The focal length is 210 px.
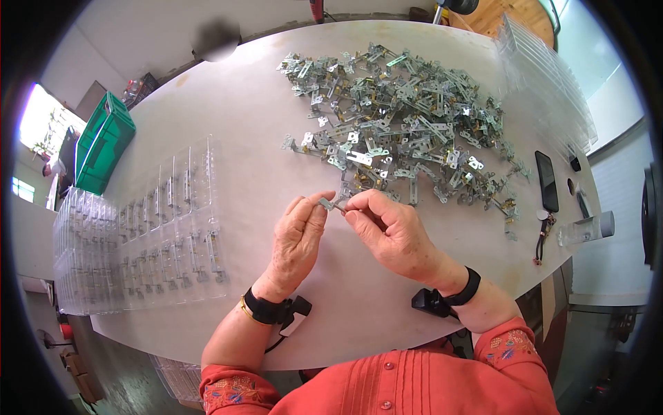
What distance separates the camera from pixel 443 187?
335mm

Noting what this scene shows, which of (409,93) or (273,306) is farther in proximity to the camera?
(409,93)

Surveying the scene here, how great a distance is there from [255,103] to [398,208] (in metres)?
0.418

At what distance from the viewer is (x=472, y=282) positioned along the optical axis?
24.2 cm

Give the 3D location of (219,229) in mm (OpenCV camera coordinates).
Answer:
(-225, 28, 371)

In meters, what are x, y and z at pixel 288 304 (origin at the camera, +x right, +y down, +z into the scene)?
(-0.071, 0.136, 0.300)

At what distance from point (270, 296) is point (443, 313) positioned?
268mm

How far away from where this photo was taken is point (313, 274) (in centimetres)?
34.2

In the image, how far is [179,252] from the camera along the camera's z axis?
0.343 metres

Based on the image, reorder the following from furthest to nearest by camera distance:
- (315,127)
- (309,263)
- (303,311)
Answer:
(315,127), (303,311), (309,263)

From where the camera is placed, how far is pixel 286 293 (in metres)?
0.278

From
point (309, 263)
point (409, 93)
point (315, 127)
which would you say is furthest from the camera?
point (315, 127)

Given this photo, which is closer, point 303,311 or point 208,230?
point 303,311

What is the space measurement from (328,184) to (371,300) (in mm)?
212

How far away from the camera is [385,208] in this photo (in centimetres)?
23.7

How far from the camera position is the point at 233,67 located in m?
0.466

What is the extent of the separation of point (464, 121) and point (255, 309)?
1.732ft

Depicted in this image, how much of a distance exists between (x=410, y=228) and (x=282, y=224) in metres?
0.157

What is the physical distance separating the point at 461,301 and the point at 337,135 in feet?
1.126

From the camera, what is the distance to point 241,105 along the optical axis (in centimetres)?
43.5

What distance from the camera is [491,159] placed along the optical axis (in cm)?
37.7

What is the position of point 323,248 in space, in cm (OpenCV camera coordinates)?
(-2.0, 5.5, 35.4)

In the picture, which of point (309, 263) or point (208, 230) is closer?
point (309, 263)
